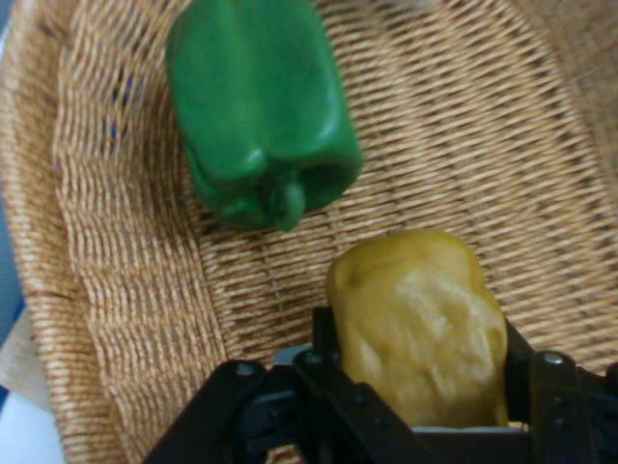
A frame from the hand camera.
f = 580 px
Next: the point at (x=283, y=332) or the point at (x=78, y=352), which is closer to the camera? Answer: the point at (x=78, y=352)
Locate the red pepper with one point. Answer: I don't see the red pepper anywhere in the frame.
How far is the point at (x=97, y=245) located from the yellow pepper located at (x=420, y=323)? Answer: 0.14 m
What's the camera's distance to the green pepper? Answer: 0.20 m
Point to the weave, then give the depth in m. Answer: (x=483, y=145), 0.26 m
